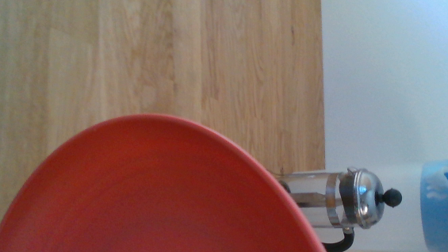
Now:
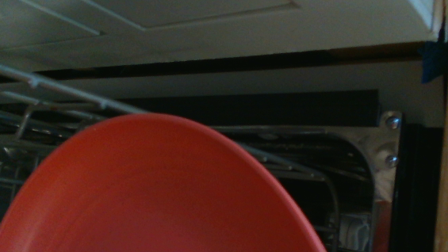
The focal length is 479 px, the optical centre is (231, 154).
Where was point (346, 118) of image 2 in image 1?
out of view
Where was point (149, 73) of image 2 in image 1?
out of view
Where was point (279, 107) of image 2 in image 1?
out of view
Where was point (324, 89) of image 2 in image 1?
out of view
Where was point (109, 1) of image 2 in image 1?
out of view
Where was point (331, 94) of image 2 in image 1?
out of view
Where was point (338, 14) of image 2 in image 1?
out of view
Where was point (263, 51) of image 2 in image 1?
out of view
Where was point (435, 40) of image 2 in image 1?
out of view
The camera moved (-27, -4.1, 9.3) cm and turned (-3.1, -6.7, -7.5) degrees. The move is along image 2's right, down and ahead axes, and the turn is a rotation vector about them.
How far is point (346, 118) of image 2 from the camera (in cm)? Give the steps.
Match in image 1: out of view, so can't triangulate
Depth ≈ 34.1 cm
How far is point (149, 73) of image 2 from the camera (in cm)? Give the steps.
Match in image 1: out of view, so can't triangulate
Depth ≈ 45.3 cm
